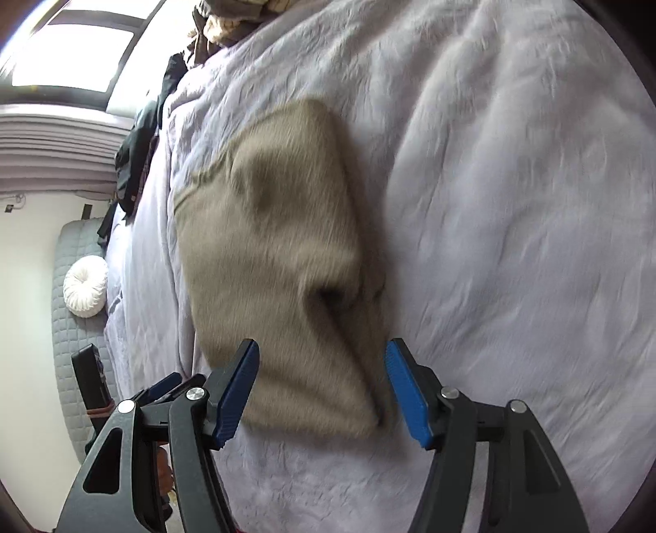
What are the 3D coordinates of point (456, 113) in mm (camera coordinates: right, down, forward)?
(77, -95, 108)

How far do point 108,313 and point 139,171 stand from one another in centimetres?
85.5

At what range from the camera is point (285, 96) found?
19.0 cm

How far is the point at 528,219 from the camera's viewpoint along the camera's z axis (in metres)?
0.090

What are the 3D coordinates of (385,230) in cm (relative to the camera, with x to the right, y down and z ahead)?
(3.9, -3.0, 15.3)

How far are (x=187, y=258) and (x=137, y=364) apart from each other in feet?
1.725

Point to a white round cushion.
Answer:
[85,287]

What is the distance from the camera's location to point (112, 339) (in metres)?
0.890

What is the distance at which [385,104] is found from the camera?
0.458 feet

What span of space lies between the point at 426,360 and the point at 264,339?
123 mm

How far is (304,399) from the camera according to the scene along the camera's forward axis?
0.577 ft

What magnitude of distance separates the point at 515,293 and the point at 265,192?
0.577 ft

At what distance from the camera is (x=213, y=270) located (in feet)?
0.755

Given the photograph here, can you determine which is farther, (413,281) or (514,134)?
(413,281)

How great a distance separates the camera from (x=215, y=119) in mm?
262

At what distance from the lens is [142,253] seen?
49.9 cm

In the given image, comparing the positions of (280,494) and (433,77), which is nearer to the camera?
(433,77)
